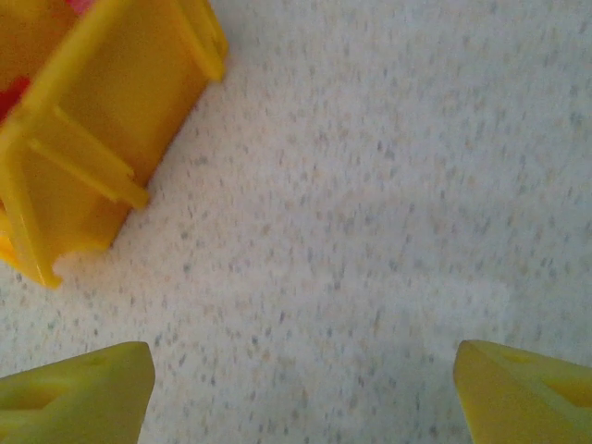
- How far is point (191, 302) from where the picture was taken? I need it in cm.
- About 17.1 centimeters.
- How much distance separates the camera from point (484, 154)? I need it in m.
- 0.167 meters, roughly.
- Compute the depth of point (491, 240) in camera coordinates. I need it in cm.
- It's about 15.2 centimeters away.
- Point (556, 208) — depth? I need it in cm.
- I'd estimate 15.1 centimeters.
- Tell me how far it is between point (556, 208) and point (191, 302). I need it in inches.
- Around 6.6 inches, point to point.
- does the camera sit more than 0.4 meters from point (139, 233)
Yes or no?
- no
